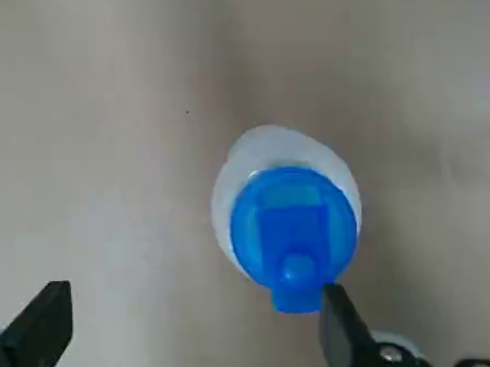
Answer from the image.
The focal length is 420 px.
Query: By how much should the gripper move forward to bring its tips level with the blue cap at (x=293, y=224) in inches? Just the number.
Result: 1.8
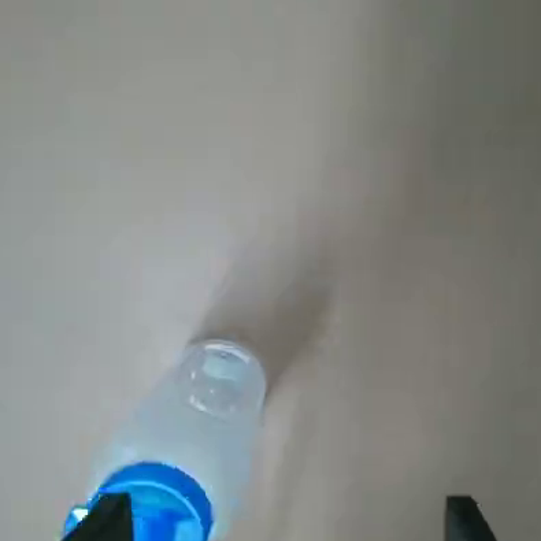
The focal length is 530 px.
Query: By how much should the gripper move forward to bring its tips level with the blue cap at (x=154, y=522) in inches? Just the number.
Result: 3.4
